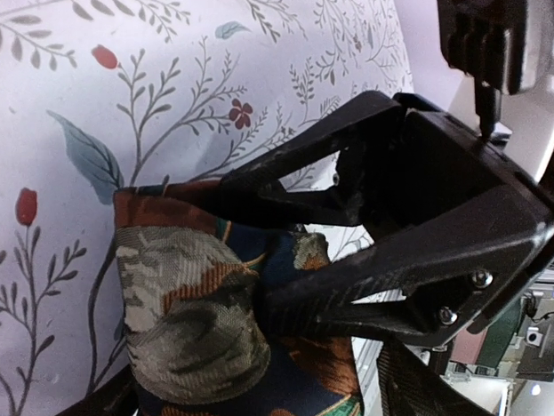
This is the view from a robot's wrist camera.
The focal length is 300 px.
[request] between the spot at pixel [243, 38] and the spot at pixel [319, 95] which is further from camera
[reply] spot at pixel [319, 95]
[request] does the spot at pixel [244, 367] exceed 120 millimetres in distance from the camera
[reply] No.
[request] How much further from the lens than the spot at pixel [74, 100] is the spot at pixel [441, 80]? Use millimeters. Number only.
[reply] 398
[request] How far off is the spot at pixel [142, 143] from whoever took this picture? Use millimeters. Number only.
[reply] 88
[request] How far is the spot at pixel [284, 274] from where the picture was taken? Use millimeters. Number only.
[reply] 82
